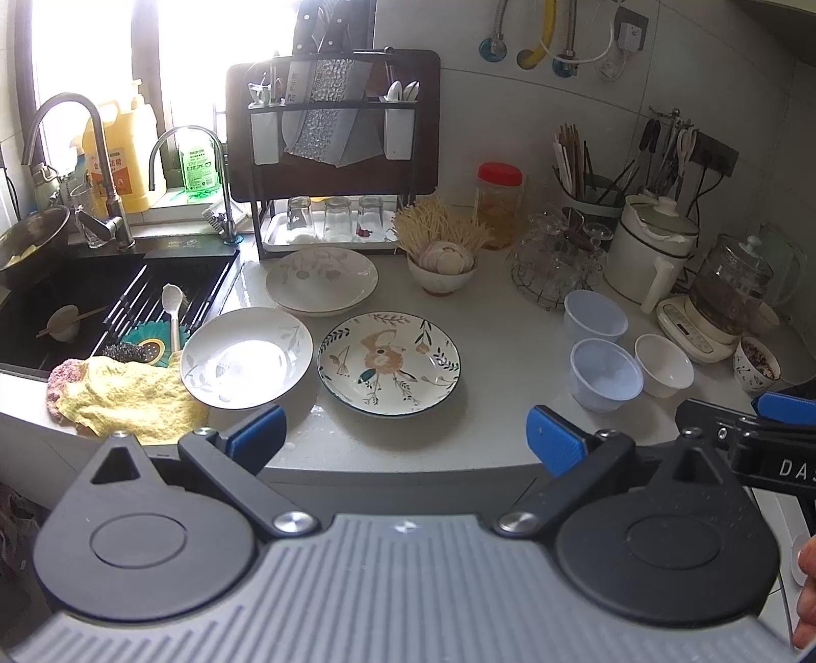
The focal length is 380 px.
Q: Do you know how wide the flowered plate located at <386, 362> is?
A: I'd put it at 185mm.
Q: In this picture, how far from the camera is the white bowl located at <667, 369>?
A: Close to 544mm.
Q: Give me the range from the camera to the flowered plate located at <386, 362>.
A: 522mm from the camera.
